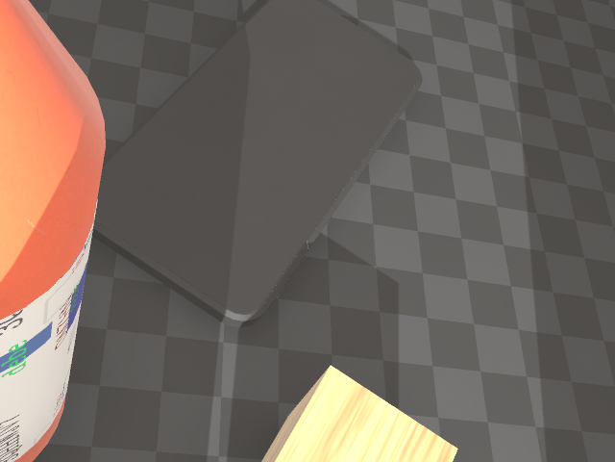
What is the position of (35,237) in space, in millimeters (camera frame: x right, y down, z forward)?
(-43, 1, 127)

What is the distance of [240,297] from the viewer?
26.5 cm

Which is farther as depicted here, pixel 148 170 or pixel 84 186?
pixel 148 170

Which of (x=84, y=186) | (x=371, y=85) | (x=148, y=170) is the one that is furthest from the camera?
(x=371, y=85)

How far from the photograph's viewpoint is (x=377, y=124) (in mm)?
327

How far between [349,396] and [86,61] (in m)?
0.171

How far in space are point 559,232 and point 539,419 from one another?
87 millimetres

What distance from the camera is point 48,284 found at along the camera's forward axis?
14.2cm

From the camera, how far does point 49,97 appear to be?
0.123 m

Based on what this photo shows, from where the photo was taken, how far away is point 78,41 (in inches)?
12.31

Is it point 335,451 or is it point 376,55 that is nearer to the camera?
point 335,451

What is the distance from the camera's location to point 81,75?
0.141 m

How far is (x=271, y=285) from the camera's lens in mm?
271

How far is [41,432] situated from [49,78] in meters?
0.122

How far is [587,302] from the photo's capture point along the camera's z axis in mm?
321

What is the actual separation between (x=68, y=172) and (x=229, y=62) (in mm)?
199

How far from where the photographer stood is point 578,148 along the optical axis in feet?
1.212

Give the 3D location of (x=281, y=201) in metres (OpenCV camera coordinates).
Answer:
(-0.010, -0.011, 0.291)

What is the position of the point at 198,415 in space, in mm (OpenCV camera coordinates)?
(-34, 57, 249)

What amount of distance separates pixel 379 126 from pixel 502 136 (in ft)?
0.216

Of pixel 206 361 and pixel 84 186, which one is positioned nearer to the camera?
pixel 84 186

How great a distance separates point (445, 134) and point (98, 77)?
14.7 cm

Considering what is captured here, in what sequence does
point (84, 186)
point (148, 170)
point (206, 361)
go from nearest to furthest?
point (84, 186)
point (206, 361)
point (148, 170)
